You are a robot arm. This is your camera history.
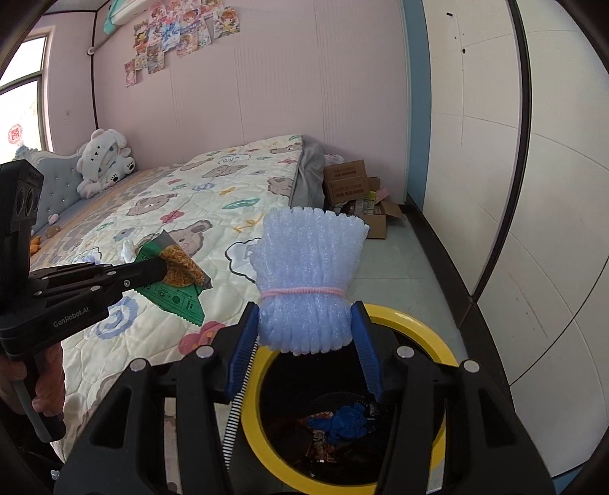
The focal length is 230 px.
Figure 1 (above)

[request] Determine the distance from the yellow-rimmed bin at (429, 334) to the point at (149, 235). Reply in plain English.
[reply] The actual distance between the yellow-rimmed bin at (429, 334) and the point at (149, 235) is close to 66.3 centimetres.
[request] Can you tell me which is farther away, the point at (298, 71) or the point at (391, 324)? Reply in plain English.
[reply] Given the point at (298, 71) and the point at (391, 324), the farther one from the lens is the point at (298, 71).
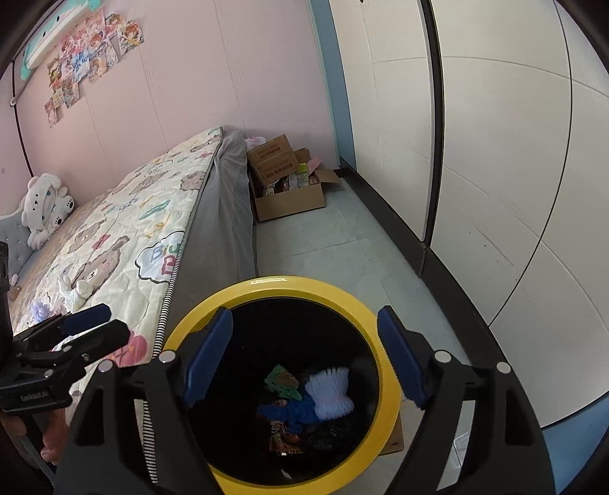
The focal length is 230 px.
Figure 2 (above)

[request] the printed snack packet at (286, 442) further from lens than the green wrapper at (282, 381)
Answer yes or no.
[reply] no
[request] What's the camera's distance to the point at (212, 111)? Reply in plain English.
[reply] From the lens, the point at (212, 111) is about 131.7 centimetres away.
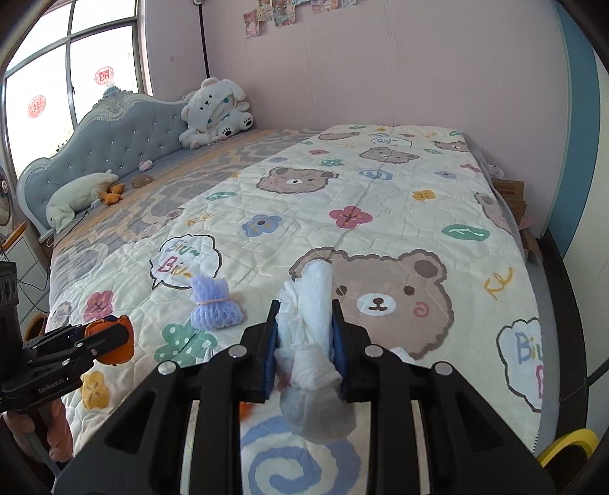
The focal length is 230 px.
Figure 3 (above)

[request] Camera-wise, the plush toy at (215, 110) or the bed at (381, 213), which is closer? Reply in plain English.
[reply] In the comparison between the plush toy at (215, 110) and the bed at (381, 213), the closer to the camera is the bed.
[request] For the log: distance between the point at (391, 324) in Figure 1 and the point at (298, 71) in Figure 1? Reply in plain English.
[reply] Going straight from the point at (391, 324) in Figure 1 to the point at (298, 71) in Figure 1 covers 163.5 centimetres.
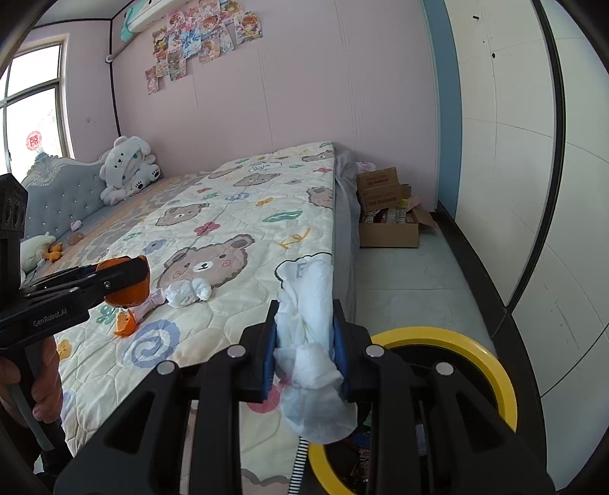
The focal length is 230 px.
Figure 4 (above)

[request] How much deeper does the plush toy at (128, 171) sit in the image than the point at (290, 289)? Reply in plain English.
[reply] Relative to the point at (290, 289), the plush toy at (128, 171) is further back by 150.2 centimetres.
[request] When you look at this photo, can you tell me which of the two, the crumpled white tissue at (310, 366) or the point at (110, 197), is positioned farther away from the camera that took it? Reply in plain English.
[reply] In terms of distance to the camera, between the crumpled white tissue at (310, 366) and the point at (110, 197) the larger belongs to the point at (110, 197).
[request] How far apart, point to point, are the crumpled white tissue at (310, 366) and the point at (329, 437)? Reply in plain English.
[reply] The estimated distance from the point at (329, 437) to the crumpled white tissue at (310, 366) is 4.4 centimetres.
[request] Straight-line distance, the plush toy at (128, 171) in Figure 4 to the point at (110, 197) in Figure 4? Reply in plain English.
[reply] The 3D distance between the plush toy at (128, 171) in Figure 4 and the point at (110, 197) in Figure 4 comes to 28.6 centimetres.
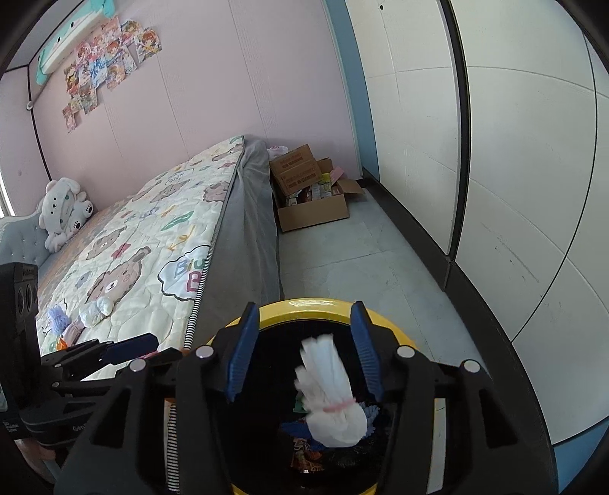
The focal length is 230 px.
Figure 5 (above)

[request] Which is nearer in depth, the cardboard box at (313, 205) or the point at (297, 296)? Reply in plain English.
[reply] Out of the cardboard box at (313, 205) and the point at (297, 296), closest to the camera is the point at (297, 296).
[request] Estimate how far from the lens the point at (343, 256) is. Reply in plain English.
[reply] The camera sees the point at (343, 256) at a depth of 118.4 centimetres.
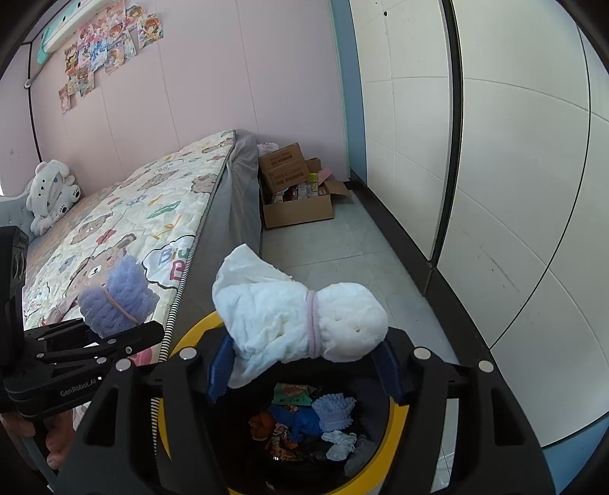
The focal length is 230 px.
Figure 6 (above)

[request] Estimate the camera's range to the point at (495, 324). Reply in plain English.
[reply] Seen from the camera, the point at (495, 324) lies at a depth of 44.2 centimetres.
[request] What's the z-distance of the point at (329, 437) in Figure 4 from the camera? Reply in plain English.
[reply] In camera coordinates, the point at (329, 437) in Figure 4 has a depth of 7.8 centimetres.
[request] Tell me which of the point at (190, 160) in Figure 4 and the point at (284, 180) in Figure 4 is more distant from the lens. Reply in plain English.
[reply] Measured from the camera, the farther of the point at (190, 160) in Figure 4 and the point at (284, 180) in Figure 4 is the point at (190, 160) in Figure 4.
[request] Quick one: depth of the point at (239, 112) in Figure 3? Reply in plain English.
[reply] The scene depth at the point at (239, 112) in Figure 3 is 173.2 centimetres.
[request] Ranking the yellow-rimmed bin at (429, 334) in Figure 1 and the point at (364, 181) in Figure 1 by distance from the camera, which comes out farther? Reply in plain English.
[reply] In terms of distance to the camera, between the yellow-rimmed bin at (429, 334) in Figure 1 and the point at (364, 181) in Figure 1 the larger belongs to the point at (364, 181) in Figure 1.
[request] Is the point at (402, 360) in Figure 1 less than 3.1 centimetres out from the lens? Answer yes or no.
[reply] no
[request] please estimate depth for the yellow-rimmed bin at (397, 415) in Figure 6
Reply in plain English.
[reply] From the lens, the yellow-rimmed bin at (397, 415) in Figure 6 is about 16.3 centimetres away.
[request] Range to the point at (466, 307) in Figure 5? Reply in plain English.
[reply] From the lens, the point at (466, 307) in Figure 5 is about 65.4 centimetres away.
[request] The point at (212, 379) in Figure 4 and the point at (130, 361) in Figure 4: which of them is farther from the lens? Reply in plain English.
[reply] Comparing the point at (130, 361) in Figure 4 and the point at (212, 379) in Figure 4, the more distant object is the point at (130, 361) in Figure 4.
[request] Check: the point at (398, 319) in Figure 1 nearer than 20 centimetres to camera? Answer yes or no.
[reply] no
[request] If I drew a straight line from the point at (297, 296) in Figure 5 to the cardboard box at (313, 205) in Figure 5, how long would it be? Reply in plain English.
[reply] A straight line from the point at (297, 296) in Figure 5 to the cardboard box at (313, 205) in Figure 5 would be 61.1 centimetres long.
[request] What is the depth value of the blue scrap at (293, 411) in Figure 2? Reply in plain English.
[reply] Relative to the camera, the blue scrap at (293, 411) in Figure 2 sits at a depth of 34.2 centimetres.
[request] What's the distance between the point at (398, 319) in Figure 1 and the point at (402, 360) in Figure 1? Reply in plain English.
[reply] As the crow flies, the point at (398, 319) in Figure 1 to the point at (402, 360) in Figure 1 is 26.9 centimetres.
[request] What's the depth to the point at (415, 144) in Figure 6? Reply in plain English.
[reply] The point at (415, 144) in Figure 6 sits 71.1 centimetres from the camera.
